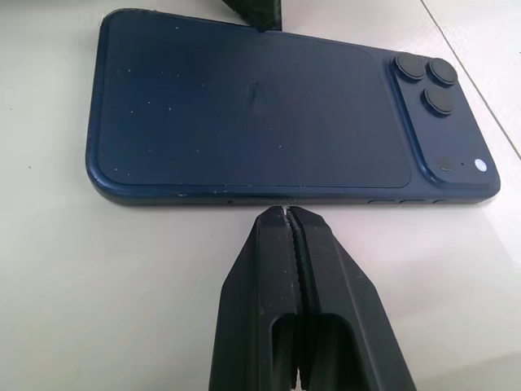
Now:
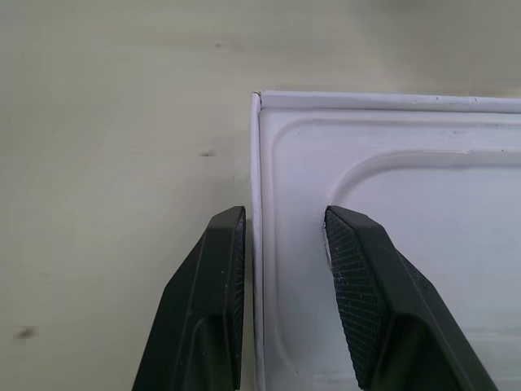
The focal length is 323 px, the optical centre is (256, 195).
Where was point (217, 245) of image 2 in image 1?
on the gripper
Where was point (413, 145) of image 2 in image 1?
out of view
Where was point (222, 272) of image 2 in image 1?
on the gripper
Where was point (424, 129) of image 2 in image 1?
out of view
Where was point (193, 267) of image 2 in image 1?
on the gripper
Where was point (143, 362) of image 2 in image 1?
on the gripper
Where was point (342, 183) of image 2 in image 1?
out of view
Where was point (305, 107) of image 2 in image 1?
out of view
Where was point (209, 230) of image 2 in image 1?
on the gripper
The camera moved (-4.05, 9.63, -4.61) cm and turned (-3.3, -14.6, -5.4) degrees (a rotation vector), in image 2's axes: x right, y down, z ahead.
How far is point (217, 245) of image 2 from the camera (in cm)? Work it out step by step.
Same point in image 1: it moves with the camera, so can't triangulate
Depth by eye ~ 7.2 cm
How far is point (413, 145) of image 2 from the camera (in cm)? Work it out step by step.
Same point in image 1: out of view, so can't triangulate
Depth by eye ~ 11.5 cm
